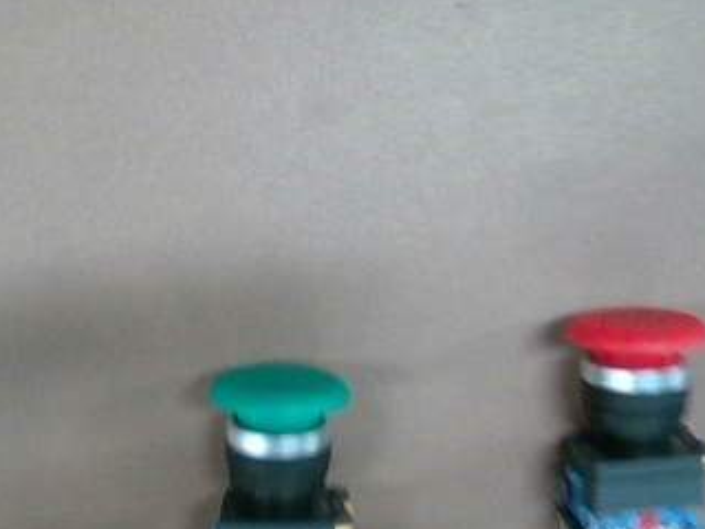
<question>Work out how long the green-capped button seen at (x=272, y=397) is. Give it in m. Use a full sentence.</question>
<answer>The physical length of the green-capped button seen at (x=272, y=397) comes to roughly 0.036 m.</answer>
